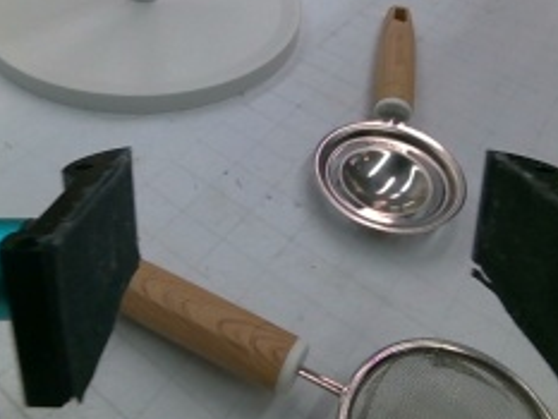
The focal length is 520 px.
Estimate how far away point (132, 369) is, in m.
0.188
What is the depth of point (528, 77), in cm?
34.0
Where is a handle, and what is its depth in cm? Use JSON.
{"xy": [187, 314], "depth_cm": 18.1}
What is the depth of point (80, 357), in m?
0.076
